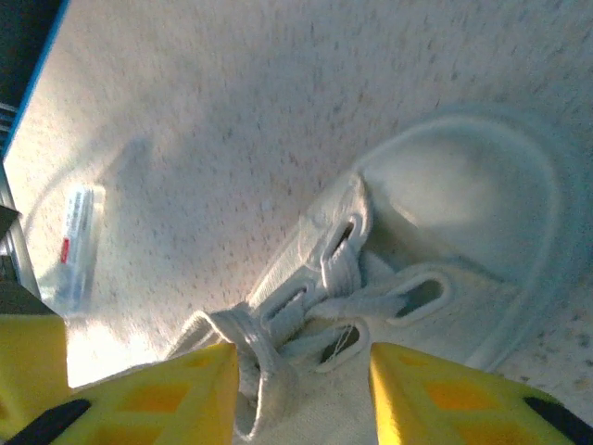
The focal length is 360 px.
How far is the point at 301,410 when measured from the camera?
12.1 cm

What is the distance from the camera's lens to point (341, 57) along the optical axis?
0.208 metres

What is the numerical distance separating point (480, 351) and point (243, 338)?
7.4 centimetres

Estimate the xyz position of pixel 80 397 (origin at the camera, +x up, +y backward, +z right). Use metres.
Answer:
(-0.031, -0.066, -0.040)

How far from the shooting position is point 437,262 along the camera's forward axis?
0.370 feet

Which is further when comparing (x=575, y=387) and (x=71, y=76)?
(x=71, y=76)

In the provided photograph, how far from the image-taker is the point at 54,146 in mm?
440

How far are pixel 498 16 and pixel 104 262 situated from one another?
0.345 meters

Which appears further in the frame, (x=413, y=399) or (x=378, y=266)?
(x=378, y=266)

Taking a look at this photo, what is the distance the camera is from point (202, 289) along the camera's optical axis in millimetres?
252

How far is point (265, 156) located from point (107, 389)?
0.599 feet

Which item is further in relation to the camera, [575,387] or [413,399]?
[575,387]

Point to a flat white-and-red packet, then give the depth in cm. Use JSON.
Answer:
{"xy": [74, 247], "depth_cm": 33.6}

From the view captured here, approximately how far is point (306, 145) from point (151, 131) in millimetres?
169

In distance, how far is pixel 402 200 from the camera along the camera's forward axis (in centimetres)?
12.4

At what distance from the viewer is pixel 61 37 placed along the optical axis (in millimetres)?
470

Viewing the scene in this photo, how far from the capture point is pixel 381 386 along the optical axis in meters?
0.081

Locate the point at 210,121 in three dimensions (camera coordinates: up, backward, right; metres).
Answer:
(0.078, -0.269, -0.065)
